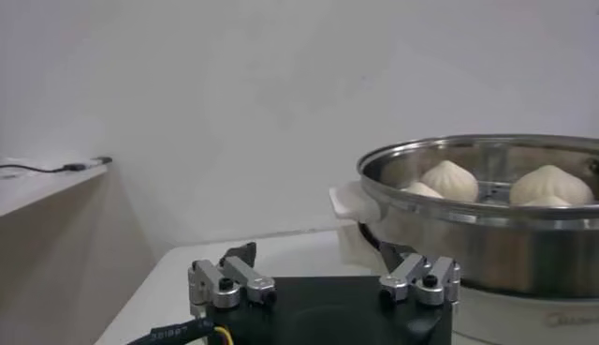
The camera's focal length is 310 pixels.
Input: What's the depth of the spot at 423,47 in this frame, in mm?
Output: 587mm.
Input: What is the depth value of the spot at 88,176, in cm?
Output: 58.1cm.
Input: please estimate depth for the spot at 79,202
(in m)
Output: 0.656m.
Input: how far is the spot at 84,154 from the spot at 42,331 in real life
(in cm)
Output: 45.7cm.
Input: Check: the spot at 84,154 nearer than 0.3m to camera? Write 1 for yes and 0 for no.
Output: 0
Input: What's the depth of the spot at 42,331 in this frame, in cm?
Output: 72.7cm.
